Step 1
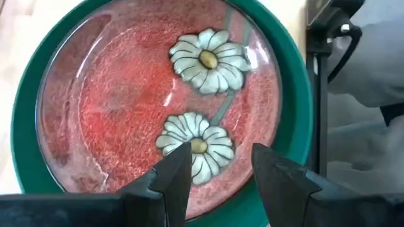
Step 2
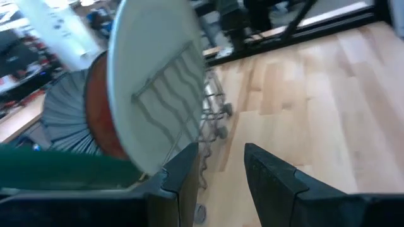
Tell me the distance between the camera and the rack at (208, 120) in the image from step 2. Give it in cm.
46.3
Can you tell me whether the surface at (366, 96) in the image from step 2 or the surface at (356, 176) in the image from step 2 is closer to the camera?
surface at (356, 176) in the image from step 2
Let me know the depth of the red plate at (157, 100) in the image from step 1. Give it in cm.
19.9
